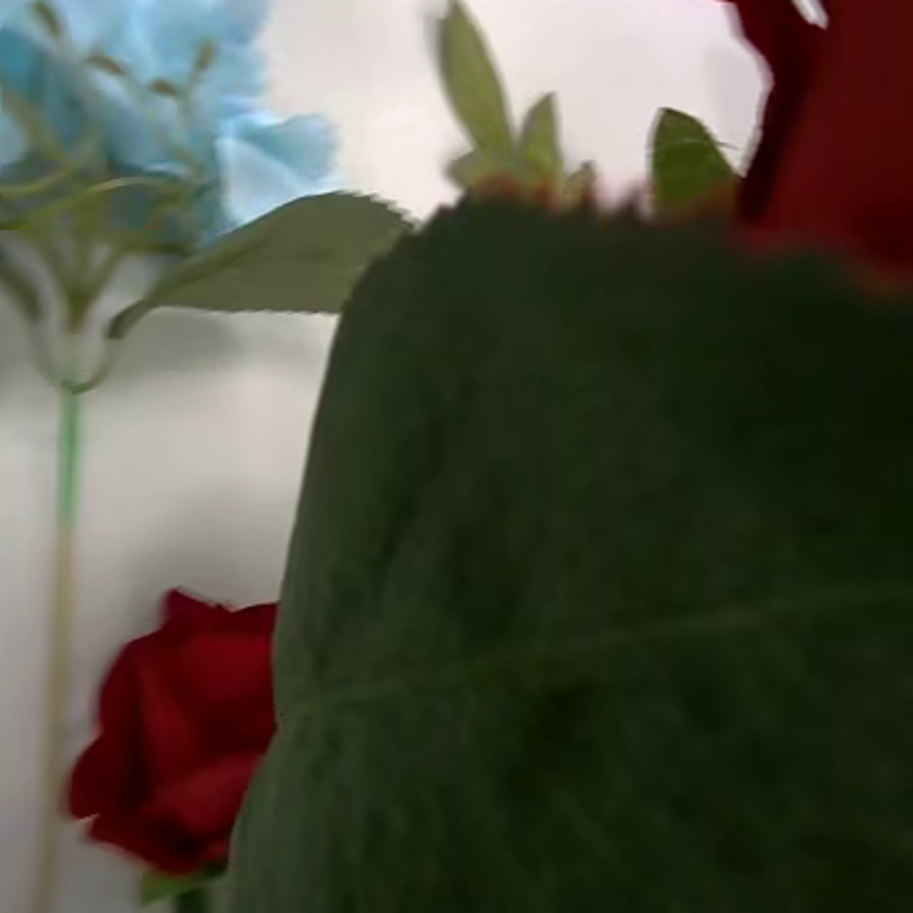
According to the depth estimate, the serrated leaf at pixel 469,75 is 15.7 in from the camera.
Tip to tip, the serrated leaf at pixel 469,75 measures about 2.7 in.
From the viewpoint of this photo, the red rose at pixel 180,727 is 8.8 in away.
